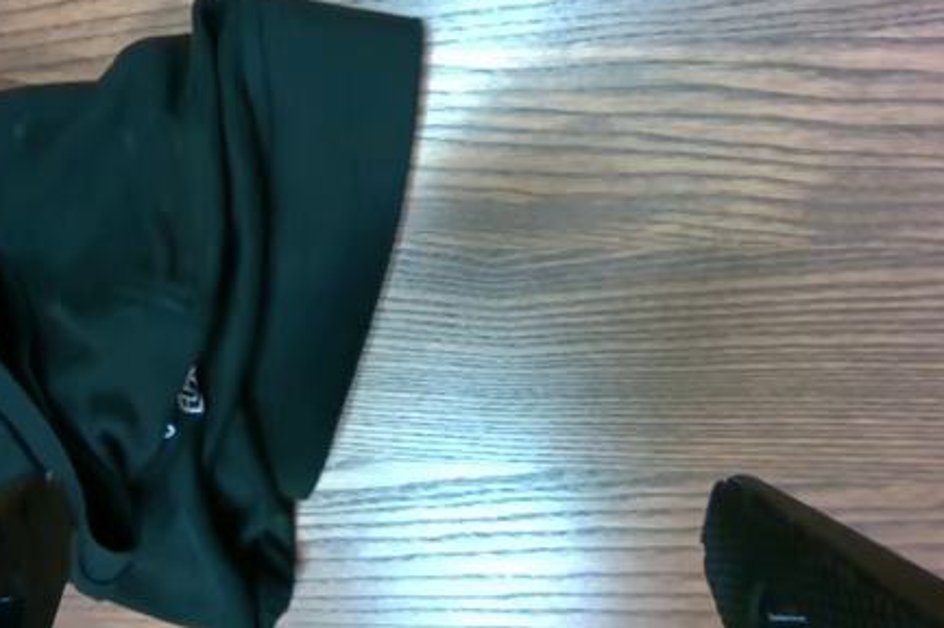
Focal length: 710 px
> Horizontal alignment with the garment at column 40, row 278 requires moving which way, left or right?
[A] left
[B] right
[A] left
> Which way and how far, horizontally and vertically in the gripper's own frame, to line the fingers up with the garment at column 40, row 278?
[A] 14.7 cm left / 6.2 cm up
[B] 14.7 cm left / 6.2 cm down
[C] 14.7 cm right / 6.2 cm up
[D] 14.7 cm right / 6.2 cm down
[B] 14.7 cm left / 6.2 cm down
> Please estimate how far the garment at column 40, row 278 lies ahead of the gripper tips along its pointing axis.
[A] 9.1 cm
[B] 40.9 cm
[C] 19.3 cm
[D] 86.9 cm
[C] 19.3 cm
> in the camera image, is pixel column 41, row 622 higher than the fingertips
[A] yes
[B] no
[B] no
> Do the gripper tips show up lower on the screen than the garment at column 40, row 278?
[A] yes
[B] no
[A] yes
